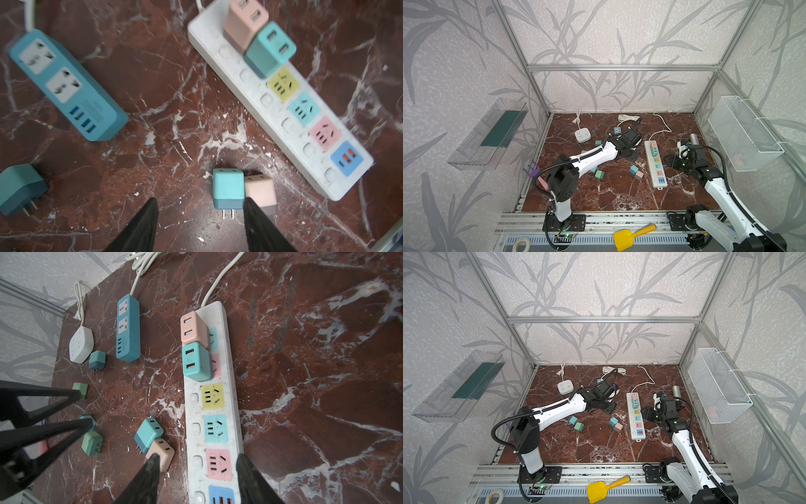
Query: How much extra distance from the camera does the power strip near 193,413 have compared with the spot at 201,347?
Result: 32 mm
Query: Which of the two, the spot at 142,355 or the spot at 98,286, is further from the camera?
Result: The spot at 98,286
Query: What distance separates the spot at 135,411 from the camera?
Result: 325 mm
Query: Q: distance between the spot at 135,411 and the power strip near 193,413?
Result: 172 mm
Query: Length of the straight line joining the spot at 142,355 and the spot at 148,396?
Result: 100 mm
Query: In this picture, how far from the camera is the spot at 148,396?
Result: 312 mm
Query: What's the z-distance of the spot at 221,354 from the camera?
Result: 212 mm
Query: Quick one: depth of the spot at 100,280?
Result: 567 mm
